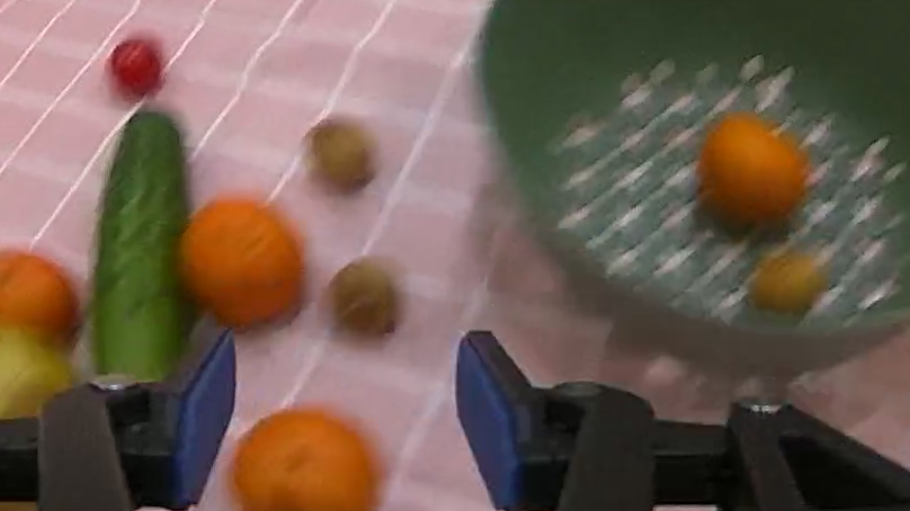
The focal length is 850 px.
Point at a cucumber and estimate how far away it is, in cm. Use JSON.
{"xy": [137, 297], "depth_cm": 29.3}
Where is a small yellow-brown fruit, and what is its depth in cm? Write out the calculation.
Location: (363, 293)
Endpoints: (362, 259), (362, 334)
Span in pixels = 334 - 259 = 75 px
Physical span ≈ 2.8 cm
Distance from the camera = focal length × physical span / span in pixels = 850 × 2.8 / 75 = 31.7 cm
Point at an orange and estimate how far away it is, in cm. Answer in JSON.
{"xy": [306, 471], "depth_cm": 24.0}
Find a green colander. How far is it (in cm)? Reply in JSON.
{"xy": [644, 23], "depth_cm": 34.7}
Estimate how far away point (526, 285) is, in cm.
31.2
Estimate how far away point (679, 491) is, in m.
0.09
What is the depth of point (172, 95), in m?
0.41
